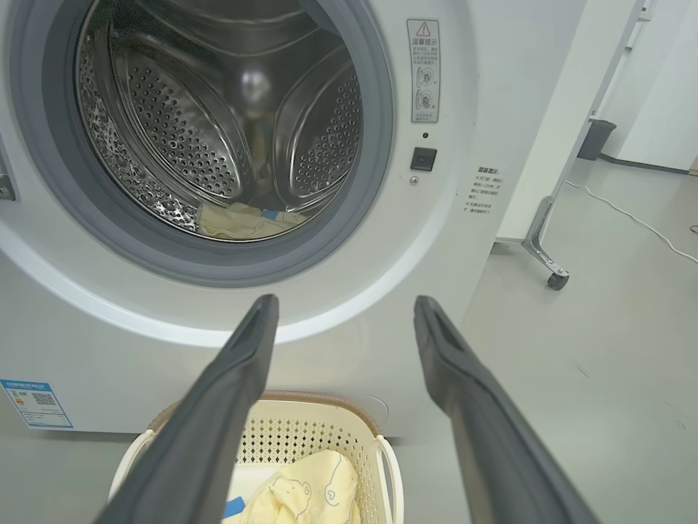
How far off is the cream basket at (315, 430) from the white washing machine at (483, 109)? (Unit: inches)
It comes to 17.7 in.

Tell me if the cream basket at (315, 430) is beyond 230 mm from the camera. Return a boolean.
True

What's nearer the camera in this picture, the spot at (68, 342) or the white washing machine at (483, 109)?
Looks like the white washing machine at (483, 109).

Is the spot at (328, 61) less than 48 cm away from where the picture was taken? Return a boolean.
False

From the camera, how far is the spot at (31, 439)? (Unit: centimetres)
The depth is 50.8 cm.

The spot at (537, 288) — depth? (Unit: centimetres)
The spot at (537, 288) sits about 112.3 cm away.

